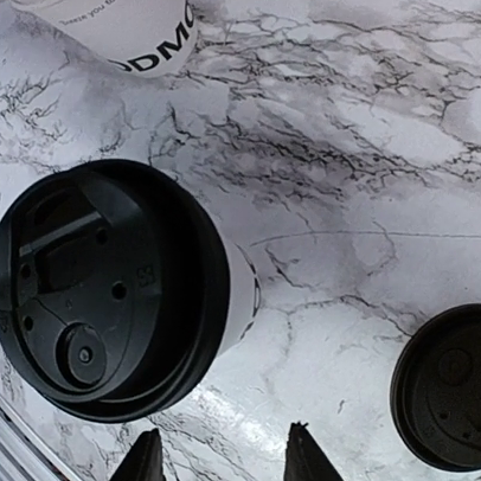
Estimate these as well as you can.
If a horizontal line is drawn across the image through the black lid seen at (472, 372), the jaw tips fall below it.
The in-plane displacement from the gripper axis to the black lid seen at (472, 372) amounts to 12cm right and 4cm down.
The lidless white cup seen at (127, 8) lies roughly 20cm from the fingertips.
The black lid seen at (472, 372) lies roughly 14cm from the fingertips.
